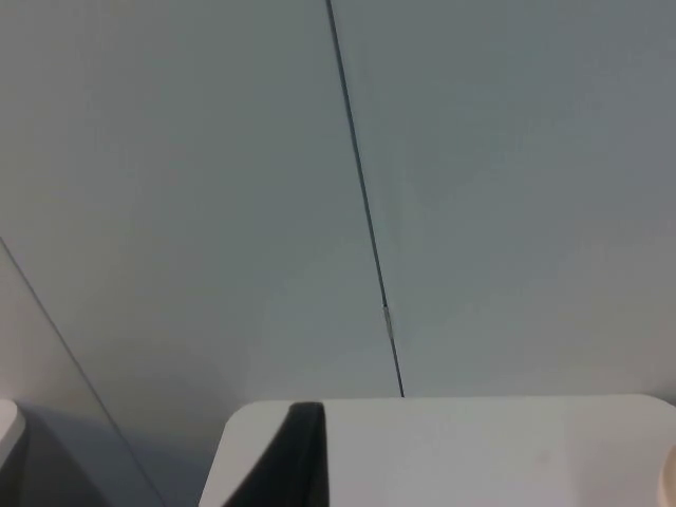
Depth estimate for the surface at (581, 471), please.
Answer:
65.2 cm
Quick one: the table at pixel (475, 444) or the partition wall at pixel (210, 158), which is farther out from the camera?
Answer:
the table
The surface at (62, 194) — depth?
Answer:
62.8 cm
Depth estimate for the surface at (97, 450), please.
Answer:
91.3 cm
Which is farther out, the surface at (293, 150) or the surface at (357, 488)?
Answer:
the surface at (357, 488)
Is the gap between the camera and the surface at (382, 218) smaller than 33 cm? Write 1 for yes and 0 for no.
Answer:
0
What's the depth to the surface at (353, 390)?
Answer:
76.4 cm
